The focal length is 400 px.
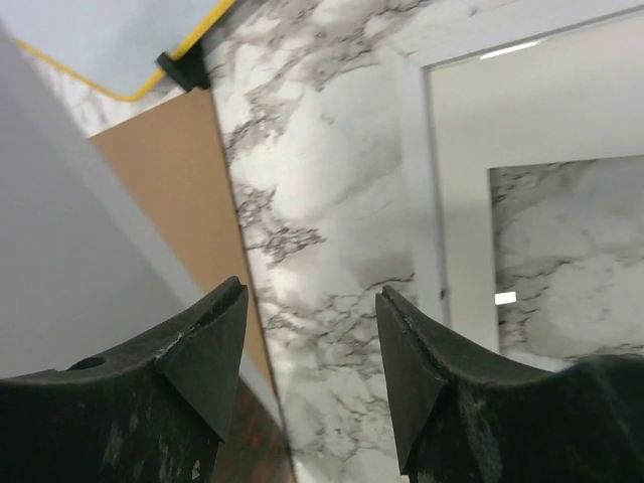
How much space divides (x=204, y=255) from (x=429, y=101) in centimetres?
26.8

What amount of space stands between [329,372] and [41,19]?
1.113ft

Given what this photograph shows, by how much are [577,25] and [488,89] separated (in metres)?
0.040

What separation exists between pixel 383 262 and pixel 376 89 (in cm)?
10.5

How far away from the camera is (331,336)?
30.5 centimetres

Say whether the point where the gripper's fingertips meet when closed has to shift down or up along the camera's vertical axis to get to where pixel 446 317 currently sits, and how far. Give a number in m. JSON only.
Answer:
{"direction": "down", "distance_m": 0.024}

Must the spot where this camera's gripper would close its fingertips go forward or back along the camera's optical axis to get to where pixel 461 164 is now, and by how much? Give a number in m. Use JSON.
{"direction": "forward", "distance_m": 0.056}

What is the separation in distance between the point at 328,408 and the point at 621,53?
0.301m

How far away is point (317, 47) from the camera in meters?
0.242

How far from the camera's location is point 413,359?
91 millimetres

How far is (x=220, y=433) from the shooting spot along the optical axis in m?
0.125

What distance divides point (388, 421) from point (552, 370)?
12.8 centimetres

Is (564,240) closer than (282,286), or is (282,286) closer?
(564,240)

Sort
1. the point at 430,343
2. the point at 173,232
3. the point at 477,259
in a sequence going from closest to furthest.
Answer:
the point at 430,343 → the point at 477,259 → the point at 173,232

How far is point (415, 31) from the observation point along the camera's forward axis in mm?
202

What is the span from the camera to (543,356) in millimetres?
204

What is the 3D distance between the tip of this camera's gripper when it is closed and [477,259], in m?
0.110

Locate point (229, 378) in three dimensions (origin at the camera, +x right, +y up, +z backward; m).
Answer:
(-0.033, -0.047, -0.137)

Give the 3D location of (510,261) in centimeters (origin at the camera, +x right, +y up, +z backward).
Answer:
(9.6, -0.9, -20.2)

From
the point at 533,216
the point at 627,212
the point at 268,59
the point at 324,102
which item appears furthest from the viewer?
the point at 268,59

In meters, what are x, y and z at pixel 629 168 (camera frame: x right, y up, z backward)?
(0.126, 0.031, -0.161)

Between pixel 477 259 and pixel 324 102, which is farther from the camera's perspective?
pixel 324 102

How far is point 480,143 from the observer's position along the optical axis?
19.6cm

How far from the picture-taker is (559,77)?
0.549ft

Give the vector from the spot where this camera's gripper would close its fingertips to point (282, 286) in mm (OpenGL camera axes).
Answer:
(-30, -15, -178)

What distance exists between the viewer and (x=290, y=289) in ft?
1.055

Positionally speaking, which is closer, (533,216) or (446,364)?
(446,364)
